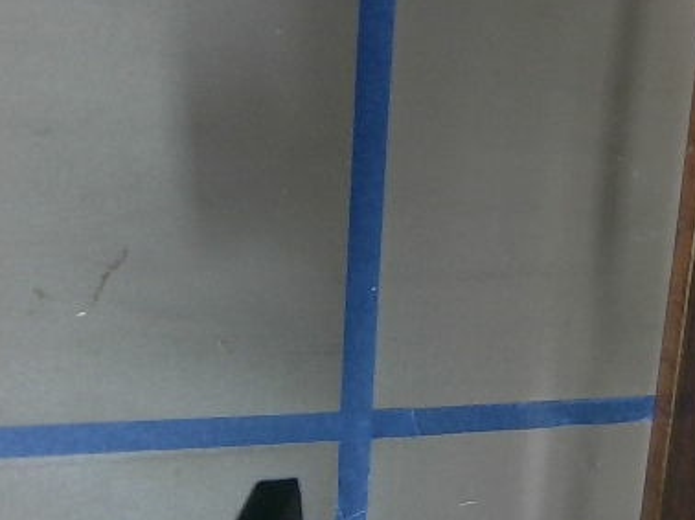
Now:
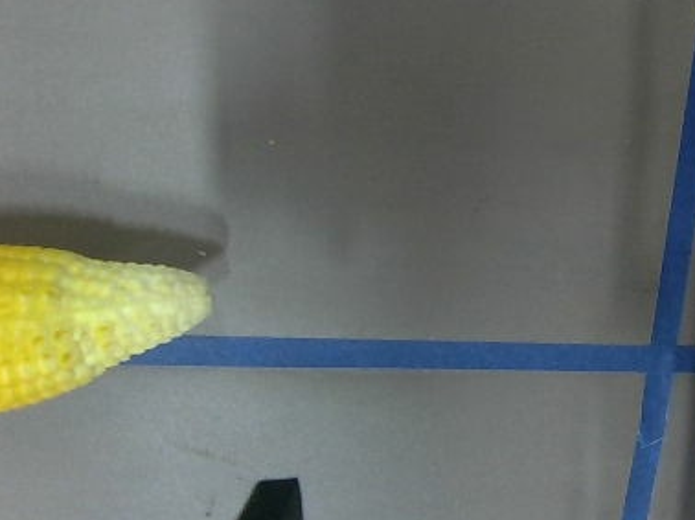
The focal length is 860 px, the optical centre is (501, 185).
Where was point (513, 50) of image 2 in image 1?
[146, 97]
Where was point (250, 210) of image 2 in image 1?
out of view
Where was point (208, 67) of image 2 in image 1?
out of view
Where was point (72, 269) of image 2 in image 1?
out of view
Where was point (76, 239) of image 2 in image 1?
out of view
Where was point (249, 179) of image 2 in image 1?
out of view
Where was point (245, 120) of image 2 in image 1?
out of view
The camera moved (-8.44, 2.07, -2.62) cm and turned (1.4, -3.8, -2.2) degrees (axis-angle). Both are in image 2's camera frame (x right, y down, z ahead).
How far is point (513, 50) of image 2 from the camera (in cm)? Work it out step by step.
Same point in image 1: (146, 97)
Lens distortion: small
Without the rotation = (146, 97) rotated by (-1.4, 3.8, 2.2) degrees = (215, 108)
Disparity in x = 215 - 513 = -298 px
Pixels from centre = 215 - 501 = -286 px
Depth = (focal length * move right - pixels from centre * move ahead) / disparity = (860 * (-8.44) - (-286) * (-2.62)) / (-298) = (-7258.4 - 749.32) / (-298) = -8007.72 / (-298) = 26.9 cm
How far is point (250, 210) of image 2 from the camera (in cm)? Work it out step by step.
Same point in image 1: out of view, so can't triangulate
Estimated depth ≈ 26.5 cm
